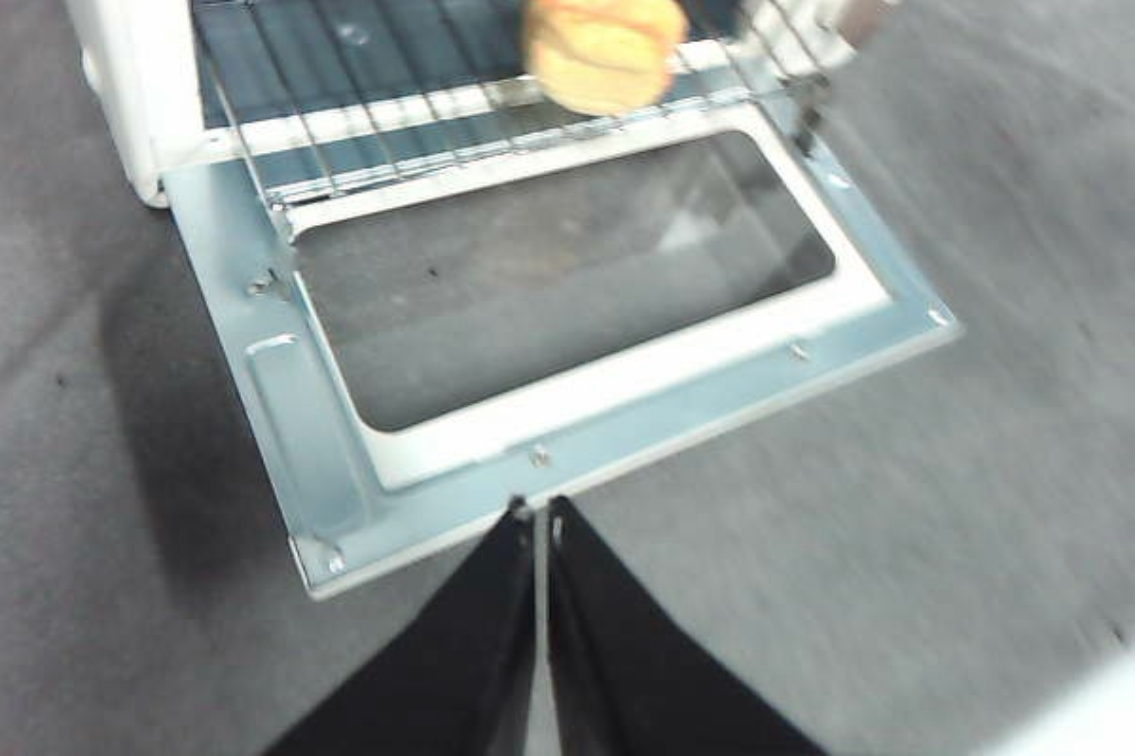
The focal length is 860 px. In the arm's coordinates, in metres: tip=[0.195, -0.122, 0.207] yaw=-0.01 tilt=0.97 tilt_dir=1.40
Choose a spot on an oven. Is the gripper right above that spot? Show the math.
Oven: pixel (484, 296)
Going straight down, the gripper lands at: (415, 713)
Offset right in the picture ≈ 0.014 m
Offset up in the picture ≈ 0.165 m
Picture right, in the arm's axes = (cos(yaw), sin(yaw)) = (cos(-0.01), sin(-0.01)) = (1.000, -0.010)
Picture up, in the arm's axes = (-sin(yaw), cos(yaw)) = (0.010, 1.000)
Move = offset right × picture right + offset up × picture up = 0.014 × (1.000, -0.010) + 0.165 × (0.010, 1.000) = (0.016, 0.165) m
New position = tip + move = (0.195, -0.122) + (0.016, 0.165) = (0.211, 0.043) m
Length of the move = √(0.016² + 0.165²) = 0.166 m
Lined up (within 0.02 m)? 0.166 ≥ 0.02, so no
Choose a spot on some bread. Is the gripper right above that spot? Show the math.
Bread: pixel (607, 27)
Going straight down, the gripper lands at: (415, 713)
Offset right in the picture ≈ 0.042 m
Offset up in the picture ≈ 0.218 m
Picture right, in the arm's axes = (cos(yaw), sin(yaw)) = (cos(-0.01), sin(-0.01)) = (1.000, -0.010)
Picture up, in the arm's axes = (-sin(yaw), cos(yaw)) = (0.010, 1.000)
Move = offset right × picture right + offset up × picture up = 0.042 × (1.000, -0.010) + 0.218 × (0.010, 1.000) = (0.044, 0.218) m
New position = tip + move = (0.195, -0.122) + (0.044, 0.218) = (0.239, 0.096) m
Length of the move = √(0.044² + 0.218²) = 0.222 m
Lined up (within 0.02 m)? 0.222 ≥ 0.02, so no
